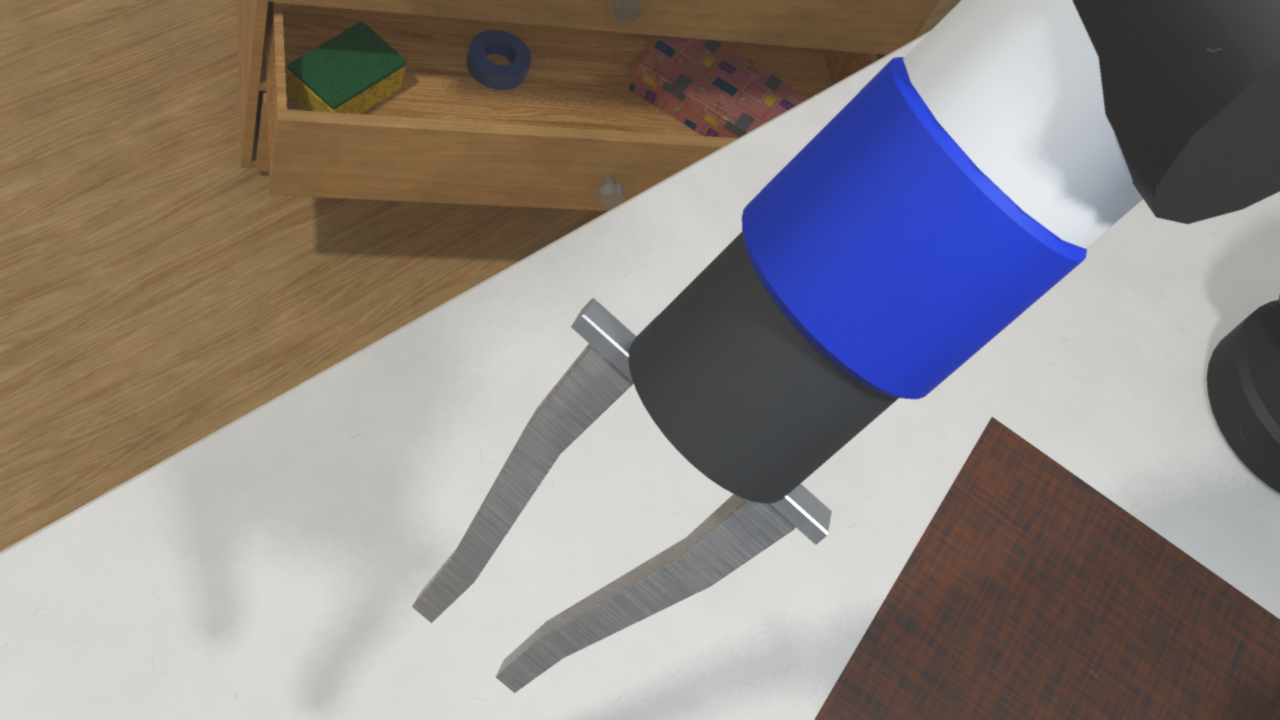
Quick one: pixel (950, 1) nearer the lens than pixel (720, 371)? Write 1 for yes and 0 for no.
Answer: 0
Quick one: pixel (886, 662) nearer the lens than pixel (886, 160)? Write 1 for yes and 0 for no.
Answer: 0
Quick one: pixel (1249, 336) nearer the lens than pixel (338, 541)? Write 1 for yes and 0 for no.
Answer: 0
